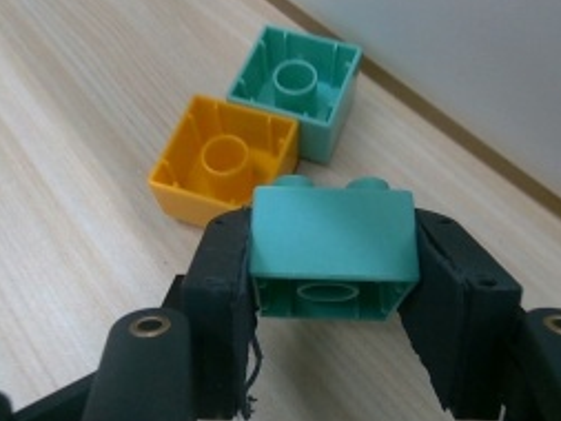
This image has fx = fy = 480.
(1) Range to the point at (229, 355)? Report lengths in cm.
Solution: 7.4 cm
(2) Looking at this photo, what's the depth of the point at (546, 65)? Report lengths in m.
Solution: 0.108 m
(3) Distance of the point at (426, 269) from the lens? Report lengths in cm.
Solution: 8.5 cm
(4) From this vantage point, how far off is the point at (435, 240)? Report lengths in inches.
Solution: 3.4 in
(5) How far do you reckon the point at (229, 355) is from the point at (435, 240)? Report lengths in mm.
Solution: 41 mm
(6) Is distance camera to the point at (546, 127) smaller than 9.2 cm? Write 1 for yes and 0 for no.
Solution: 0
